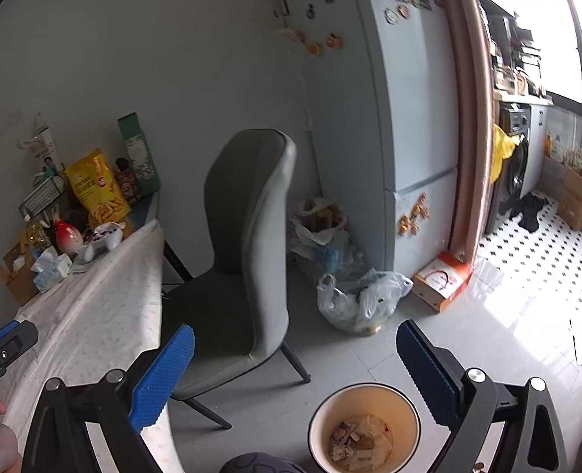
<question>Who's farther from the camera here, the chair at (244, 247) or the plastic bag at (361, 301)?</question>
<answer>the plastic bag</answer>
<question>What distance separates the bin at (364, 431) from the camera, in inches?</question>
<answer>approximately 21.4in</answer>
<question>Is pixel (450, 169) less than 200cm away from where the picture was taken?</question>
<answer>yes</answer>
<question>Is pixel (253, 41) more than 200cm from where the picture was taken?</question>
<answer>no</answer>
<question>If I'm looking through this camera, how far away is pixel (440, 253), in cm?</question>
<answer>approximately 115.4cm</answer>
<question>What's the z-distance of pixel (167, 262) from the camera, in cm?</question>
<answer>approximately 117.2cm</answer>
